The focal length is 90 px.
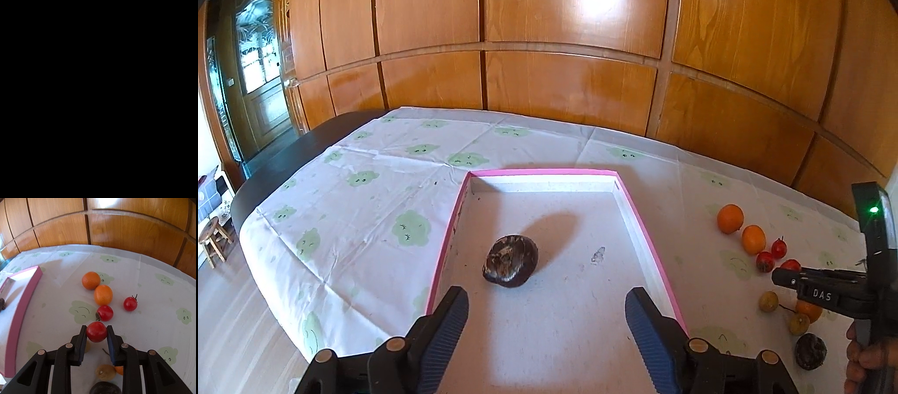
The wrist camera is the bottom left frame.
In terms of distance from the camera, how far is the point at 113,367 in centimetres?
9.7

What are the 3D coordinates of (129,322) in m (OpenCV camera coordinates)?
(0.057, 0.047, 0.154)

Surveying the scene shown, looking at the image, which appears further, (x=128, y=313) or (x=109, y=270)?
(x=109, y=270)

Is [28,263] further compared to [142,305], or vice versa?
[28,263]

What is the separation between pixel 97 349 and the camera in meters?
0.129

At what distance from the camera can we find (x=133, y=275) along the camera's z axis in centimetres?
23.0

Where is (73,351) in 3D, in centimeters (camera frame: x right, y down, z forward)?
(-2.2, 5.0, 7.2)

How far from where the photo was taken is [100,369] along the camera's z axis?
0.309 feet

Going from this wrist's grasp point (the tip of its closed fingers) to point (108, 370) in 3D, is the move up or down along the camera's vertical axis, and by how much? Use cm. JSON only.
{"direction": "down", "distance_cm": 4.9}

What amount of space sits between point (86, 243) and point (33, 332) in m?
0.404

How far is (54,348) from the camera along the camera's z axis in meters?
0.127

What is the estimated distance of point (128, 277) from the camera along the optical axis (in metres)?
0.226

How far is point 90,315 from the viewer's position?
0.545 feet

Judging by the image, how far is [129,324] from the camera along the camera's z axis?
6.00 inches

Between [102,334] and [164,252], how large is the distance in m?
0.374

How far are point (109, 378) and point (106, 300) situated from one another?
127 millimetres

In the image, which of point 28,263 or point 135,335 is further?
point 28,263

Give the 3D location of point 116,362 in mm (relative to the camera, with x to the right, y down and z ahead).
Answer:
(16, 56, 62)

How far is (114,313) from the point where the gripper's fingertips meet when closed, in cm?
5.3

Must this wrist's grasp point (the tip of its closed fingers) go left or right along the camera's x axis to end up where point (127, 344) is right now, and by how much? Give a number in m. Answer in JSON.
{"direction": "right", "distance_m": 0.029}

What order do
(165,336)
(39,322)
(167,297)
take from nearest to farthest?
1. (165,336)
2. (39,322)
3. (167,297)

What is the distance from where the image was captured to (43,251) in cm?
37.8

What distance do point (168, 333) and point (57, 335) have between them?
0.701 ft

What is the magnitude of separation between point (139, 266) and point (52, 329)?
282 mm

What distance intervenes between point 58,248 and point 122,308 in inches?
15.36

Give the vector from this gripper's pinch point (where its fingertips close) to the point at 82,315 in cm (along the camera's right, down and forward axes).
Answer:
(-2.8, -1.1, 4.0)

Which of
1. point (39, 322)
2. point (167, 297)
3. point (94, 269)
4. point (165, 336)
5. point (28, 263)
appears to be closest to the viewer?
point (165, 336)
